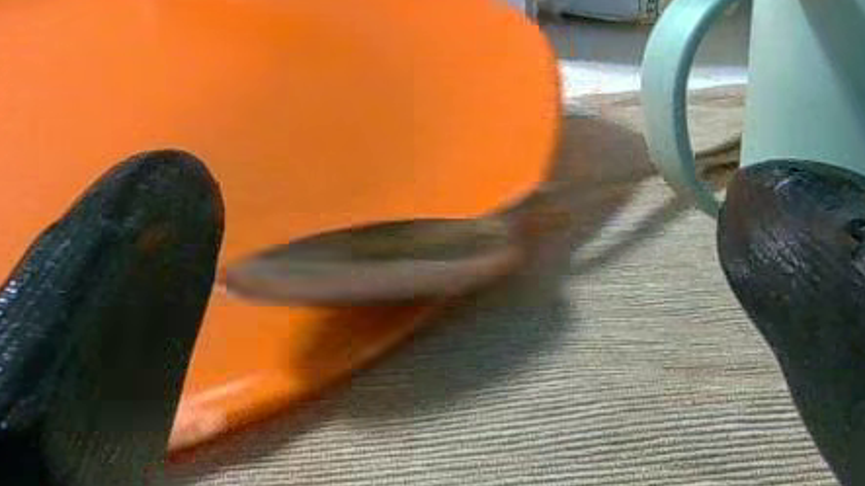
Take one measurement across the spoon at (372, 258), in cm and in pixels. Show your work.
Actual size ≈ 1.5 cm
Edges: (369, 225), (378, 303)
Size in the image = √((378 - 369)² + (303 - 225)²) = 79 px
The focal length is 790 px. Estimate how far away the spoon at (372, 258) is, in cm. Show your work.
Depth = focal length × actual size / size in the image = 790 × 1.5 / 79 = 15.0 cm
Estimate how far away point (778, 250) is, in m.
0.09
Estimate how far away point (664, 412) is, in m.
0.13
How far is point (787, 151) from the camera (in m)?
0.17
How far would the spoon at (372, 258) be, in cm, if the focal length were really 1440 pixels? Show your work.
Depth = focal length × actual size / size in the image = 1440 × 1.5 / 79 = 27.3 cm
